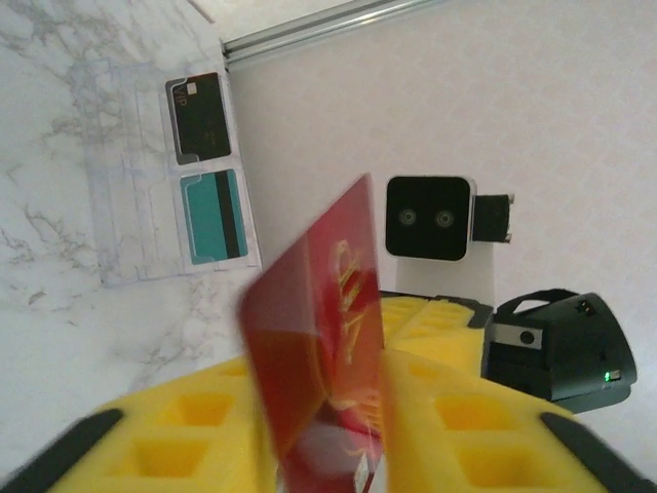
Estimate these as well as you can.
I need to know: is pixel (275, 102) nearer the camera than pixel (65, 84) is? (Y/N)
N

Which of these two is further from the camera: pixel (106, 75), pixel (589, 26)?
pixel (589, 26)

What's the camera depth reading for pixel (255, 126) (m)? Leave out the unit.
0.775

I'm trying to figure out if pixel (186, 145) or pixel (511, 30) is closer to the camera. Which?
pixel (186, 145)

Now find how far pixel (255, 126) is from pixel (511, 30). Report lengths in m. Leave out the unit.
0.481

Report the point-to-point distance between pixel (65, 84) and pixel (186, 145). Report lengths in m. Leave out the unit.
0.107

